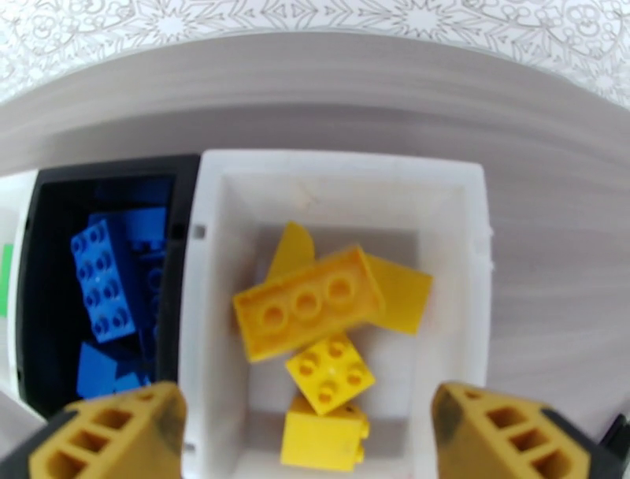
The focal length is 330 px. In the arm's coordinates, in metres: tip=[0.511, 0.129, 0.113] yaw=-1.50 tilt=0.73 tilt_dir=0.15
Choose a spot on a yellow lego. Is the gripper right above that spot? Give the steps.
Yellow lego: at (316, 441)
Going straight down, the gripper lands at: (327, 376)
Offset right in the image ≈ -0.007 m
Offset up in the image ≈ -0.038 m
Image right, in the arm's axes = (cos(yaw), sin(yaw)) = (cos(-1.50), sin(-1.50)) = (0.071, -0.997)
Image up, in the arm's axes = (-sin(yaw), cos(yaw)) = (0.997, 0.071)
Move = offset right · image right + offset up · image up = -0.007 · (0.071, -0.997) + (-0.038) · (0.997, 0.071) = (-0.038, 0.004) m
Goal = tip + move = (0.511, 0.129) + (-0.038, 0.004) = (0.473, 0.133) m
Length of the move = √((-0.038)² + 0.004²) = 0.038 m
Lined up (within 0.02 m)? 0.038 ≥ 0.02, so no
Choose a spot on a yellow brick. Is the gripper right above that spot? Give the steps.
Yellow brick: at (296, 308)
Going straight down, the gripper lands at: (327, 376)
Offset right in the image ≈ -0.013 m
Offset up in the image ≈ 0.033 m
Image right, in the arm's axes = (cos(yaw), sin(yaw)) = (cos(-1.50), sin(-1.50)) = (0.071, -0.997)
Image up, in the arm's axes = (-sin(yaw), cos(yaw)) = (0.997, 0.071)
Move = offset right · image right + offset up · image up = -0.013 · (0.071, -0.997) + 0.033 · (0.997, 0.071) = (0.032, 0.015) m
Goal = tip + move = (0.511, 0.129) + (0.032, 0.015) = (0.543, 0.144) m
Length of the move = √(0.032² + 0.015²) = 0.035 m
Lined up (within 0.02 m)? 0.035 ≥ 0.02, so no
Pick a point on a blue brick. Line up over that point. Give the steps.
Blue brick: at (108, 276)
Going straight down, the gripper lands at: (327, 376)
Offset right in the image ≈ -0.118 m
Offset up in the image ≈ 0.045 m
Image right, in the arm's axes = (cos(yaw), sin(yaw)) = (cos(-1.50), sin(-1.50)) = (0.071, -0.997)
Image up, in the arm's axes = (-sin(yaw), cos(yaw)) = (0.997, 0.071)
Move = offset right · image right + offset up · image up = -0.118 · (0.071, -0.997) + 0.045 · (0.997, 0.071) = (0.036, 0.121) m
Goal = tip + move = (0.511, 0.129) + (0.036, 0.121) = (0.547, 0.250) m
Length of the move = √(0.036² + 0.121²) = 0.126 m
Already lined up (within 0.02 m)? 0.126 ≥ 0.02, so no
